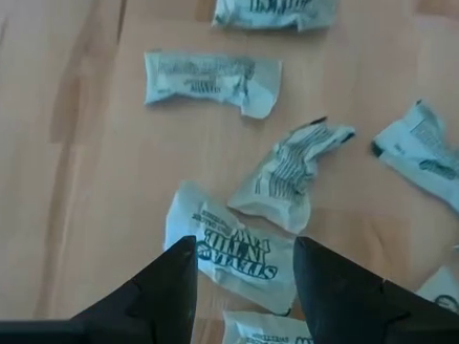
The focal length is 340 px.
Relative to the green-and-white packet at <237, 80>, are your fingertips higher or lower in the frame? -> lower
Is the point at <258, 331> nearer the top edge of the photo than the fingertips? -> no
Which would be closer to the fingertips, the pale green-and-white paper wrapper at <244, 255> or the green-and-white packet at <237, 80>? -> the pale green-and-white paper wrapper
